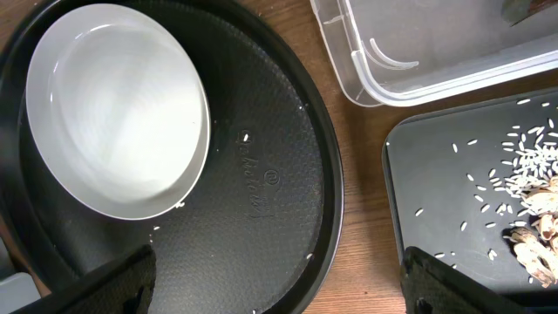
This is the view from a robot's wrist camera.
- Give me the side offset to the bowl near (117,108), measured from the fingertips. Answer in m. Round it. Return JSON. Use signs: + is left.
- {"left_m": 0.15}
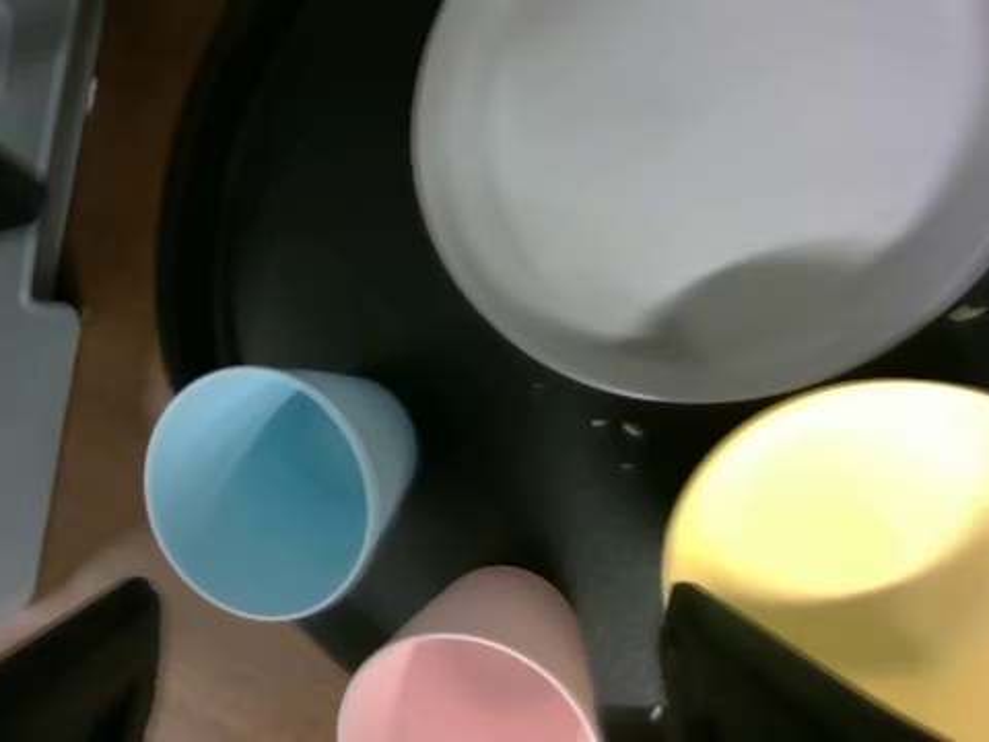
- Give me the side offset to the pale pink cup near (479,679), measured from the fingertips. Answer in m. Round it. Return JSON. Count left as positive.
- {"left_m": -0.03}
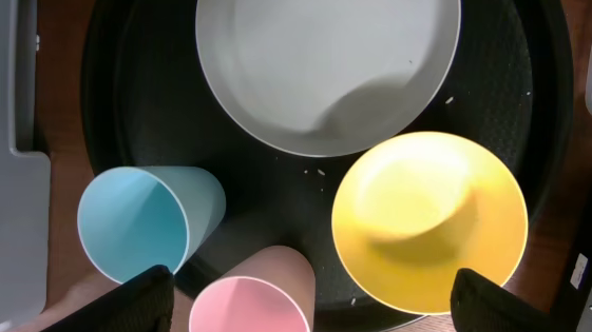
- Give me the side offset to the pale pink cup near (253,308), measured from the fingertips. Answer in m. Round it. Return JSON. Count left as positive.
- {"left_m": 0.04}
